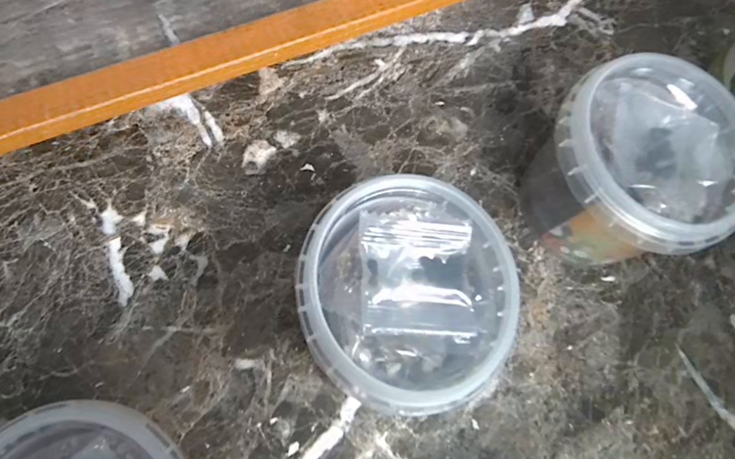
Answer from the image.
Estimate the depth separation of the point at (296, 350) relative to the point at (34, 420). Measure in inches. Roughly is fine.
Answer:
3 inches
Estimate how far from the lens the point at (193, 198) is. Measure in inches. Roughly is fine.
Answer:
10 inches
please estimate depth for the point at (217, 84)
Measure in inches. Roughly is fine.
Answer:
11 inches
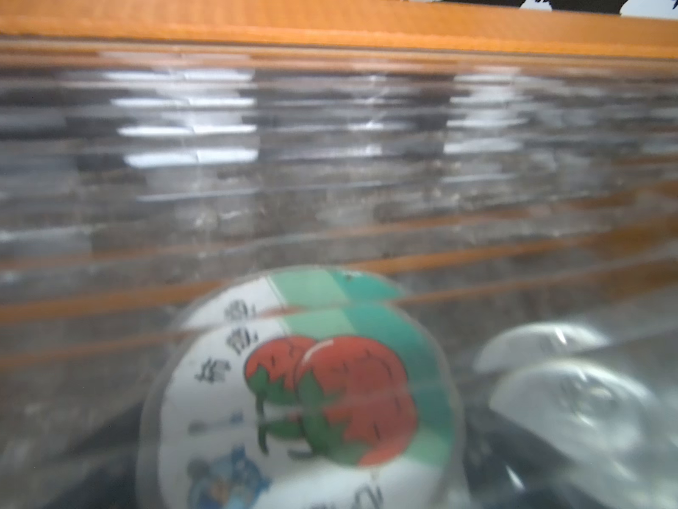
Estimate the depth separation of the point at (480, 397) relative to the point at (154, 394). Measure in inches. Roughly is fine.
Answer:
2 inches
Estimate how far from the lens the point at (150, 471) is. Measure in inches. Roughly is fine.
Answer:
3 inches
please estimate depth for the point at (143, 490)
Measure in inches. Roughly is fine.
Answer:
3 inches
